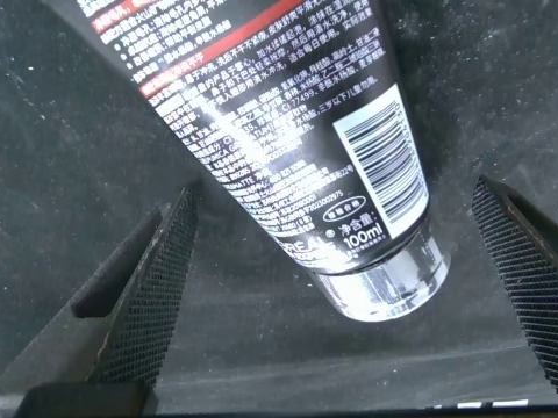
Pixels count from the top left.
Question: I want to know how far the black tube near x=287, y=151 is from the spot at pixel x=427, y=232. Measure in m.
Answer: About 0.049 m

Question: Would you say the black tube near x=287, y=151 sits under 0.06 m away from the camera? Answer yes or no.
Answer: No

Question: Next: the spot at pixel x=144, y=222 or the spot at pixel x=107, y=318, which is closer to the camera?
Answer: The spot at pixel x=107, y=318

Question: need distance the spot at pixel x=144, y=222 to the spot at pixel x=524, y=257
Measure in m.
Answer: About 0.099 m

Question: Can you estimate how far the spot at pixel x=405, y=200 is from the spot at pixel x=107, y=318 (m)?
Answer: About 0.074 m

